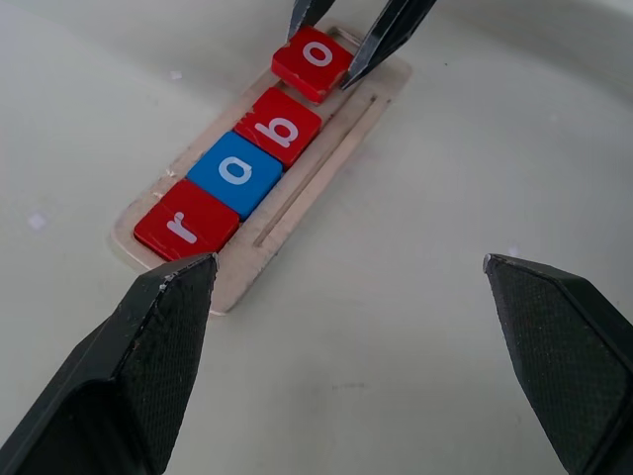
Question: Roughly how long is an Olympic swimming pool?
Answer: 50 metres

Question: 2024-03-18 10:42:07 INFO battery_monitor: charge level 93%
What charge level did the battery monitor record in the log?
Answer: The battery monitor recorded a charge level of 93%.

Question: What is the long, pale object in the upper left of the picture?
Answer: A wooden tray

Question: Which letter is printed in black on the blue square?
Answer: The letter on the blue square is a white "o", not a black one.

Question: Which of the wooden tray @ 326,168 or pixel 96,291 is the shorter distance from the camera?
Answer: Pixel 96,291

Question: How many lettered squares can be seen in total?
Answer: Four

